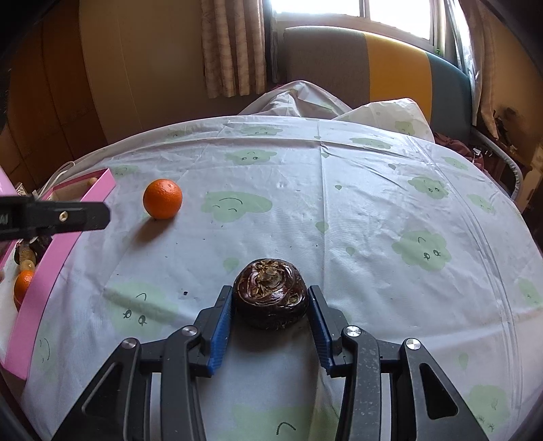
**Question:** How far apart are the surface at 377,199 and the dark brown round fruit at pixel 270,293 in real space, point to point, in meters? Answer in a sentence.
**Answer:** Taking depth into account, the surface at 377,199 and the dark brown round fruit at pixel 270,293 are 0.150 m apart.

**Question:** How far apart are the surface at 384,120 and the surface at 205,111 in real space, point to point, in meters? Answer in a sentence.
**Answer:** Taking depth into account, the surface at 384,120 and the surface at 205,111 are 1.039 m apart.

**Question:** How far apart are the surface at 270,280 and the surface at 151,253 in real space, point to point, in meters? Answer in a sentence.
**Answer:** Taking depth into account, the surface at 270,280 and the surface at 151,253 are 0.109 m apart.

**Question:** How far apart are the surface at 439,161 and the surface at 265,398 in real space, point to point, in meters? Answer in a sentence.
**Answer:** Taking depth into account, the surface at 439,161 and the surface at 265,398 are 0.397 m apart.

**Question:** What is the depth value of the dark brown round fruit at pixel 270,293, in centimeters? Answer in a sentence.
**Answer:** Seen from the camera, the dark brown round fruit at pixel 270,293 lies at a depth of 10.3 cm.

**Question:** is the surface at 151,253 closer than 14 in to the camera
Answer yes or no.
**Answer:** yes

